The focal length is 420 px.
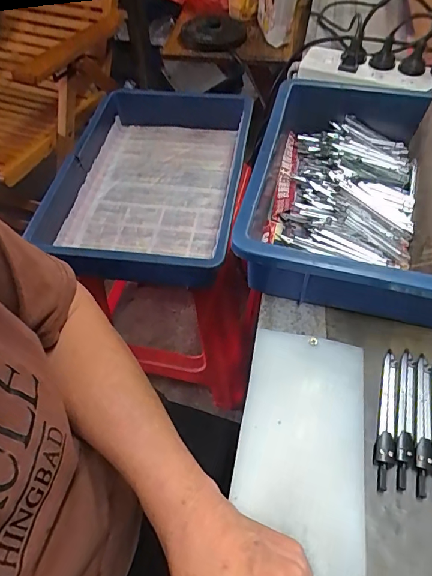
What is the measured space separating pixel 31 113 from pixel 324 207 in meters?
0.929

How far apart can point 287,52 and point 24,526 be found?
86.2 centimetres

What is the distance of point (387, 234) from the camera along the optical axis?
1.395ft

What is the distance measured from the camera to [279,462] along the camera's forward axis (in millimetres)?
309

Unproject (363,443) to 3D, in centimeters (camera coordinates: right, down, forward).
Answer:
(11.3, 11.9, 32.0)

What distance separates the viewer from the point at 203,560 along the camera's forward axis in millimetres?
232

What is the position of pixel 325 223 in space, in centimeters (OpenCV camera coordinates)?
(11.1, -6.6, 42.7)

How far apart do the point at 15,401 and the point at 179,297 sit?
2.867 ft

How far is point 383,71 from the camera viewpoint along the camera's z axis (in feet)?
1.770

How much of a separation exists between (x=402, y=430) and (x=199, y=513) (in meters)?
0.169

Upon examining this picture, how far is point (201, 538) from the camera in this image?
0.796 feet

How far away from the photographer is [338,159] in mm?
457

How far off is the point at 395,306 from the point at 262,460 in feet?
0.551

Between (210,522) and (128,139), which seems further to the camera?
(128,139)

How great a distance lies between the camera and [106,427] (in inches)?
11.35

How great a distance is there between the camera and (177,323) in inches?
43.76

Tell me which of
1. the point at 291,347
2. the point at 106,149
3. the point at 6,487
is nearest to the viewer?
the point at 6,487

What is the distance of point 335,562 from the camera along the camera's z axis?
10.76 inches

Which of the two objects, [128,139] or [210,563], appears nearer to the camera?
[210,563]

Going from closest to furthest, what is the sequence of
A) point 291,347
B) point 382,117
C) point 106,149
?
1. point 291,347
2. point 382,117
3. point 106,149

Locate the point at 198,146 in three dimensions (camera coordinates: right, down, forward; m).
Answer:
(-0.033, -0.263, 0.781)

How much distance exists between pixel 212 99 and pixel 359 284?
0.565 metres

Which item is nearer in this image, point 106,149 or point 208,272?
point 208,272
